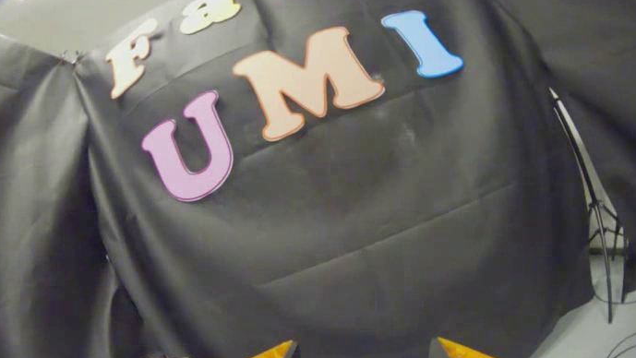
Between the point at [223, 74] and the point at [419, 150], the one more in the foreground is the point at [419, 150].
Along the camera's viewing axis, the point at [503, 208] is 69.1 cm out.
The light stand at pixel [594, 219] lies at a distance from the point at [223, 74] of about 145.3 cm.
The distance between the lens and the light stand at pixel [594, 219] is 74.1 cm.
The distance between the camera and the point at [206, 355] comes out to 74.7 cm.
